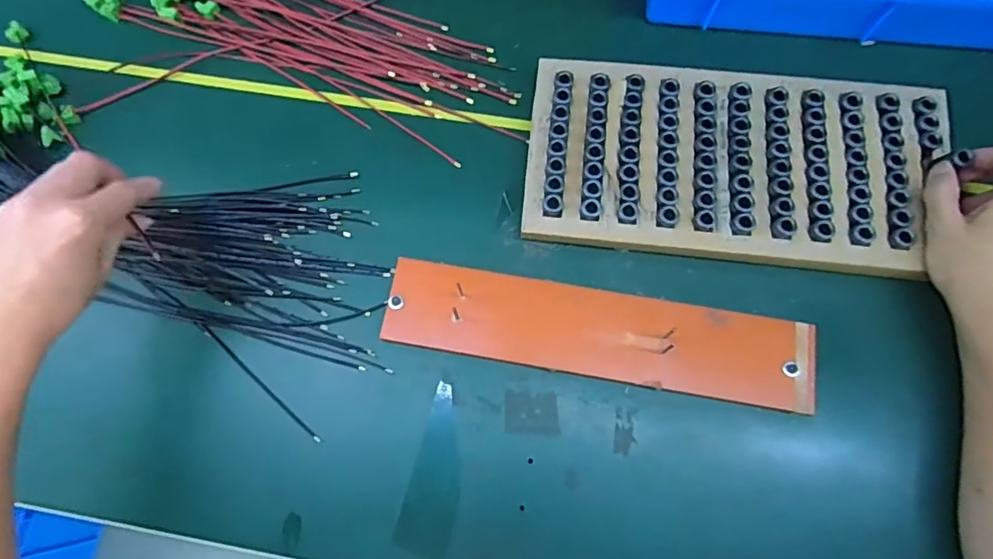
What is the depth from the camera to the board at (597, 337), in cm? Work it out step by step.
Edges: (389, 298), (816, 370)
Actual span across the view: about 35.6 cm
Span in pixels = sqrt((816 - 389)^2 + (370 - 298)^2) = 433 px
Focal length: about 550 px
Distance = focal length * actual span / span in pixels = 550 * 35.6 / 433 = 45.2 cm
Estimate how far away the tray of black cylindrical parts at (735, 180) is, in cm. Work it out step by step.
Edges: (533, 106), (950, 150)
Actual span across the view: about 35.1 cm
Span in pixels = sqrt((950 - 533)^2 + (150 - 106)^2) = 419 px
Distance = focal length * actual span / span in pixels = 550 * 35.1 / 419 = 46.1 cm
